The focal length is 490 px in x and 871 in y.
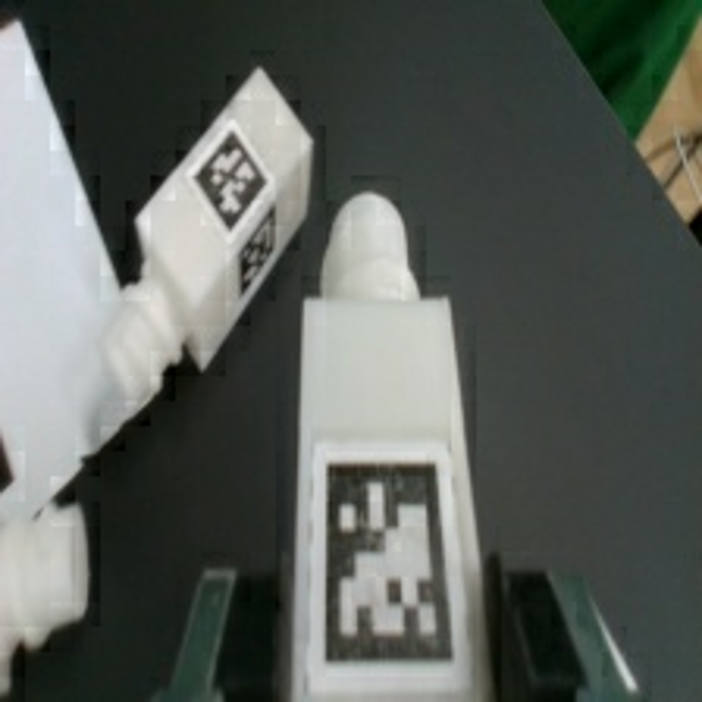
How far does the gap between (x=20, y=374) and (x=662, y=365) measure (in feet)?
0.918

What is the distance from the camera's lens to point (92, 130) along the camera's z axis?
223 millimetres

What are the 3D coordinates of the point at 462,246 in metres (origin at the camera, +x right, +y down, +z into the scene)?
(0.051, -0.027, 0.240)

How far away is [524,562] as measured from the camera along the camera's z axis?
202mm

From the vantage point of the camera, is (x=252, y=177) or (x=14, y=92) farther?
(x=14, y=92)

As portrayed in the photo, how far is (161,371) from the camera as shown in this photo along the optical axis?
182 millimetres

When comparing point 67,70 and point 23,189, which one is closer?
point 23,189

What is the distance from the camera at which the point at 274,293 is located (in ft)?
0.710

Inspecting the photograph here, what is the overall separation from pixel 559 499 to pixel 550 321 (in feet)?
0.164

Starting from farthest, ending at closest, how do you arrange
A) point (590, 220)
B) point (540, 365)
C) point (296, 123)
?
1. point (590, 220)
2. point (540, 365)
3. point (296, 123)

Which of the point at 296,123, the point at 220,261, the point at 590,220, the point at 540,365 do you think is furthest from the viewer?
the point at 590,220

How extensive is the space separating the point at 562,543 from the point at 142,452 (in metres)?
0.170

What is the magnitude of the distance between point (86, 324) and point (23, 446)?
0.033 meters

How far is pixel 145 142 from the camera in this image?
0.226 m

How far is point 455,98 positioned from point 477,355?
8.7 centimetres

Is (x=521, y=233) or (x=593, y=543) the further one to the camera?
(x=521, y=233)

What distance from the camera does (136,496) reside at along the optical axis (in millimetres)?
184

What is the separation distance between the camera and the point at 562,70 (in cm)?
28.5

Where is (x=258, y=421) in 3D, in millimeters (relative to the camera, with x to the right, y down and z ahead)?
(-39, 17, 200)

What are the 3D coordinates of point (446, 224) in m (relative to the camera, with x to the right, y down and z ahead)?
(0.044, -0.033, 0.242)

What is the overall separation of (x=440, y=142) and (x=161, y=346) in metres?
0.149

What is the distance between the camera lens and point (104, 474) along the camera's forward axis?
0.605ft

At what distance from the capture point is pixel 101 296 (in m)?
0.202
